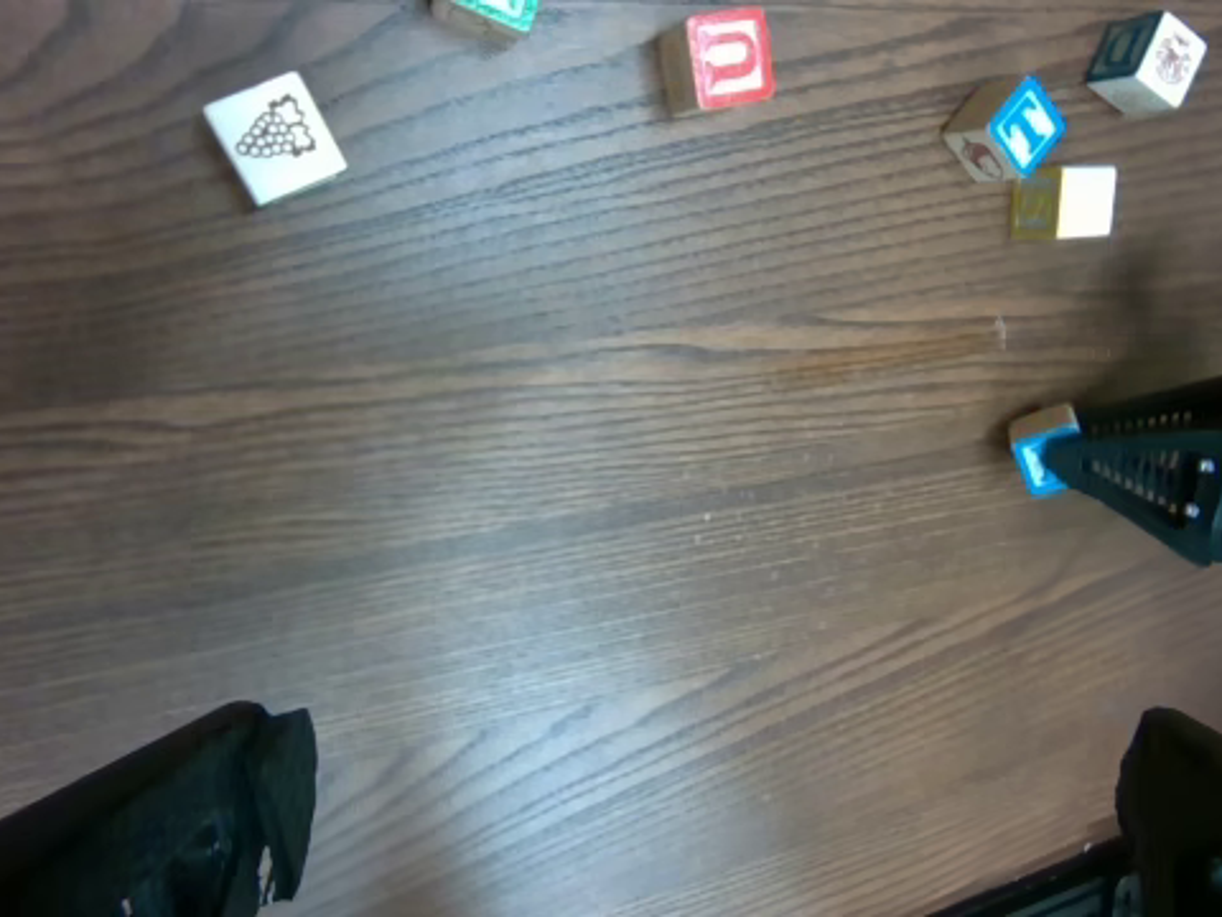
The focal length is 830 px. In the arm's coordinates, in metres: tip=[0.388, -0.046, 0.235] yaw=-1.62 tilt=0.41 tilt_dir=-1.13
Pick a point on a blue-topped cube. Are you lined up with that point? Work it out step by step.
Blue-topped cube: pixel (1004, 128)
Where the gripper would land: (448, 389)
Error right in the image ~ 0.223 m
Error up in the image ~ 0.101 m
Image right, in the arm's axes = (cos(yaw), sin(yaw)) = (cos(-1.62), sin(-1.62)) = (-0.049, -0.999)
Image up, in the arm's axes = (-sin(yaw), cos(yaw)) = (0.999, -0.049)
Move = error right * image right + error up * image up = 0.223 * (-0.049, -0.999) + 0.101 * (0.999, -0.049) = (0.090, -0.228) m
Target = tip + move = (0.388, -0.046) + (0.090, -0.228) = (0.478, -0.274) m
Length of the move = sqrt(0.090**2 + (-0.228)**2) = 0.245 m
Lined up (within 0.02 m)? 0.245 >= 0.02, so no
